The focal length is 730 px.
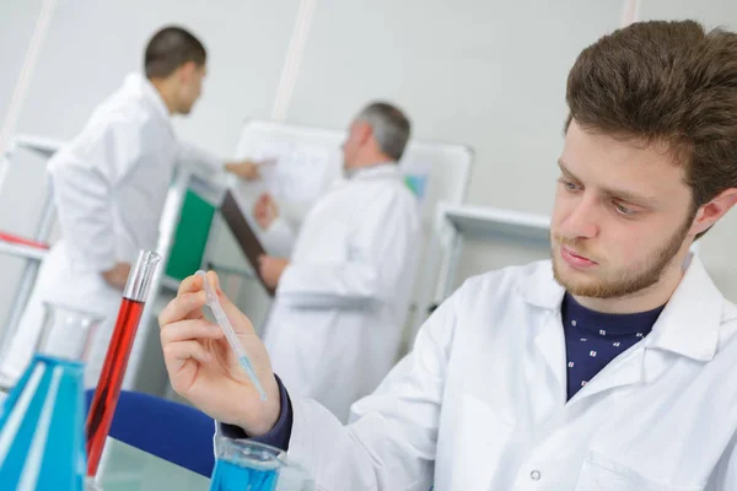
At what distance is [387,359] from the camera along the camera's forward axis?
91.8 inches

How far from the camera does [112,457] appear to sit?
0.78 metres

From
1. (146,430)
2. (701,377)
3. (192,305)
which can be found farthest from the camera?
(146,430)

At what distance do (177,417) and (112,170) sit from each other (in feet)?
4.08

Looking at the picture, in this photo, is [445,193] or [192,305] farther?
[445,193]

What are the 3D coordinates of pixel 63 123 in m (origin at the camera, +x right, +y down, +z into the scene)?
(-1.48, -0.59, 3.54)

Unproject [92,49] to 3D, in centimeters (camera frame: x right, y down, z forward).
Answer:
(-134, -95, 355)

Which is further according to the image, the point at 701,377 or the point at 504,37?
the point at 504,37

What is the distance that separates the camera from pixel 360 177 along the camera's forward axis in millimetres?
2430

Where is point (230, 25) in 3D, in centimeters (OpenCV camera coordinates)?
(-64, -101, 336)

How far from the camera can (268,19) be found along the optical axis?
3318mm

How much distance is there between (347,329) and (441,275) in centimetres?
54

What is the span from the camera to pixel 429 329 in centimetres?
114

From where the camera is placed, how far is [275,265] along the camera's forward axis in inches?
93.4

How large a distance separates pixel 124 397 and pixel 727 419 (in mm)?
827

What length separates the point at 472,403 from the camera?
40.4 inches

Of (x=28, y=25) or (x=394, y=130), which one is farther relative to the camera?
(x=28, y=25)

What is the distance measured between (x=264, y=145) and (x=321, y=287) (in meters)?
1.09

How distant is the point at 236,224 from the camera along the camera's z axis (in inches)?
98.1

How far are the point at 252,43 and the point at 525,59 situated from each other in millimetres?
1240

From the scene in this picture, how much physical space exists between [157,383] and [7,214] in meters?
1.32

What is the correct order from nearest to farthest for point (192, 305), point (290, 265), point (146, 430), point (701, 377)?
point (192, 305), point (701, 377), point (146, 430), point (290, 265)

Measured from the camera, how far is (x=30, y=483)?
37cm
